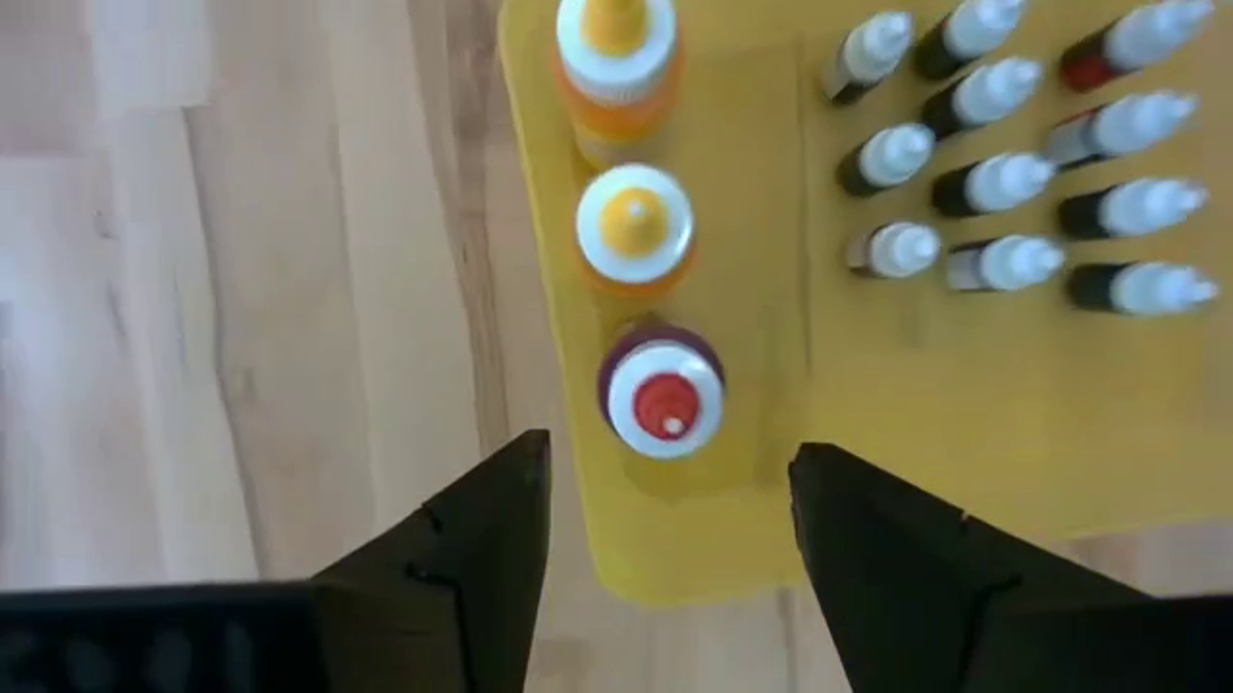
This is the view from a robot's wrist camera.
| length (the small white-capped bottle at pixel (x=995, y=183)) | 4.4 cm. |
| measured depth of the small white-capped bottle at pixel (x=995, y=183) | 19.8 cm. |
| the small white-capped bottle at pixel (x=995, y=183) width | 1.7 cm. |
